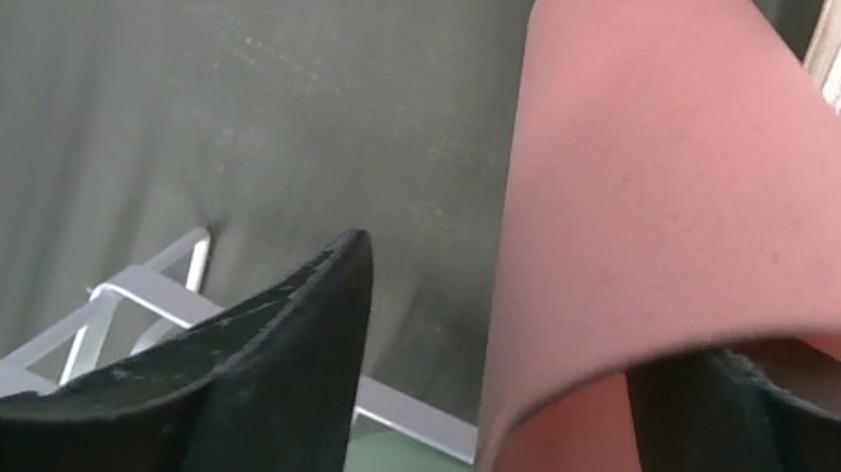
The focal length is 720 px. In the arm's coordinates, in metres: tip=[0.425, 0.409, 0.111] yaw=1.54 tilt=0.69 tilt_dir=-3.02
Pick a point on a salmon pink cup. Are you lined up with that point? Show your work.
Salmon pink cup: pixel (695, 199)
Where the gripper would land if it went straight down: (528, 159)
Gap right in the picture: about 0.034 m
Gap up in the picture: about 0.022 m, after correcting for the viewing angle (in raw pixels, the point is below the landing spot)
Picture right, in the arm's axes = (cos(yaw), sin(yaw)) = (cos(1.54), sin(1.54)) = (0.031, 1.000)
Picture up, in the arm's axes = (-sin(yaw), cos(yaw)) = (-1.000, 0.031)
Move = gap right * picture right + gap up * picture up = 0.034 * (0.031, 1.000) + 0.022 * (-1.000, 0.031) = (-0.021, 0.035) m
Goal = tip + move = (0.425, 0.409) + (-0.021, 0.035) = (0.404, 0.444) m
Distance to move = sqrt((-0.021)^2 + 0.035^2) = 0.041 m
Lined up (within 0.02 m)? 0.041 >= 0.02, so no
